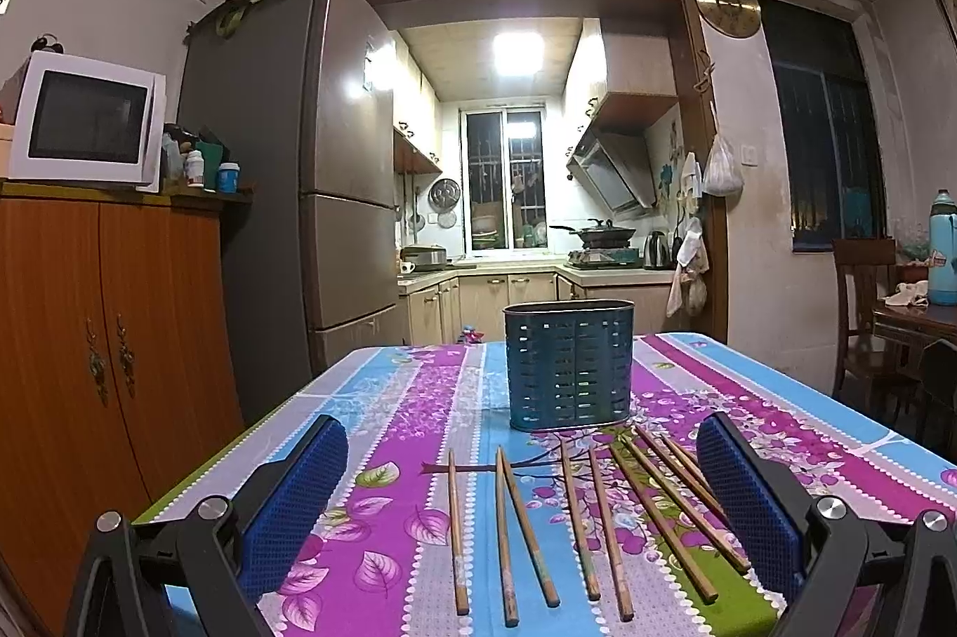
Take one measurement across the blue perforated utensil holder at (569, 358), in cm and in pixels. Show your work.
Actual size ≈ 14.2 cm
Edge pixels: (507, 367), (631, 361)
Apparent size = √((631 - 507)² + (367 - 361)²) = 124 px
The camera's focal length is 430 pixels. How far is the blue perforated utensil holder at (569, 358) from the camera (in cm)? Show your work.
Depth = focal length × actual size / apparent size = 430 × 14.2 / 124 = 49.2 cm
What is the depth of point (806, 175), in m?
1.682
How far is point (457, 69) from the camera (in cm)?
298.7
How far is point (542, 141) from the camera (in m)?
3.876
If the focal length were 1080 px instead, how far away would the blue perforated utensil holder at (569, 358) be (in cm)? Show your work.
Depth = focal length × actual size / apparent size = 1080 × 14.2 / 124 = 123.7 cm
